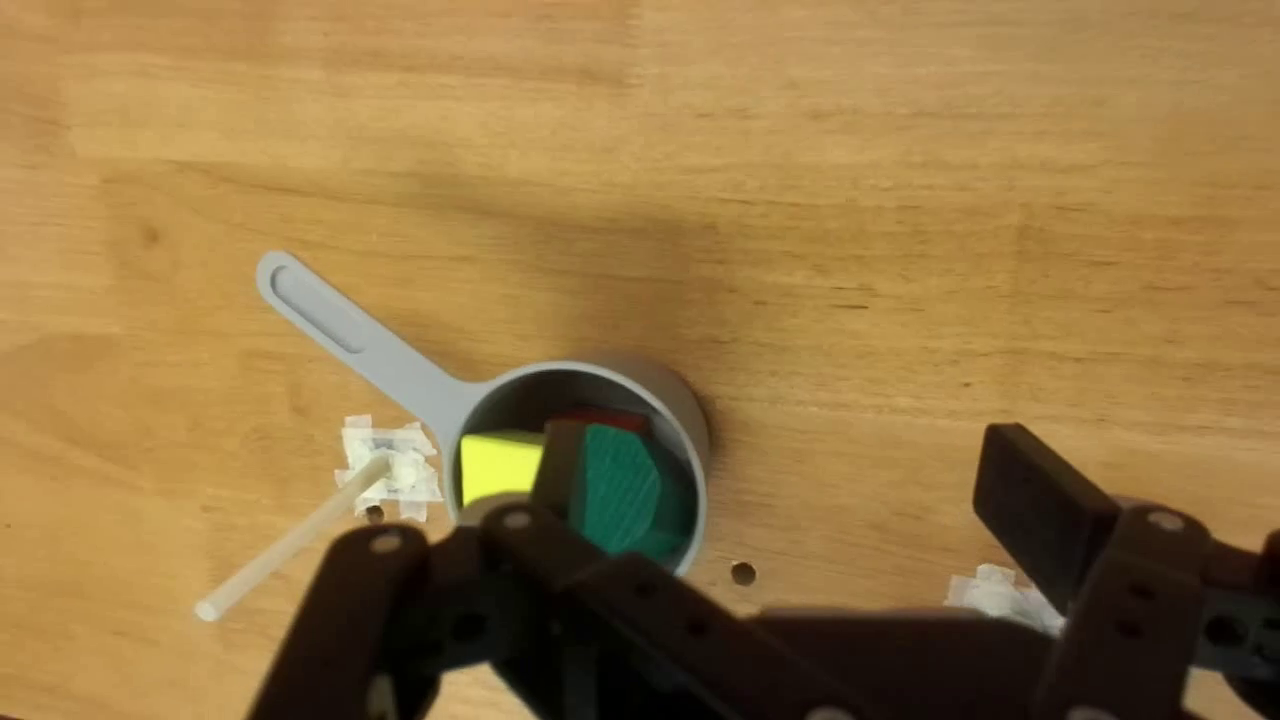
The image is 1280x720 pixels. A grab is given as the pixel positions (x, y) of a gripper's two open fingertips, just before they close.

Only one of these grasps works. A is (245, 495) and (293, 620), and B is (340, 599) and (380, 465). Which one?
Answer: A

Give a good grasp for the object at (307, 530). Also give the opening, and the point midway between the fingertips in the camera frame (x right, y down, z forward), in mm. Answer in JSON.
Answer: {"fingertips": [[239, 535], [318, 562]], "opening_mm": 31, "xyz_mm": [-124, 63, 249]}

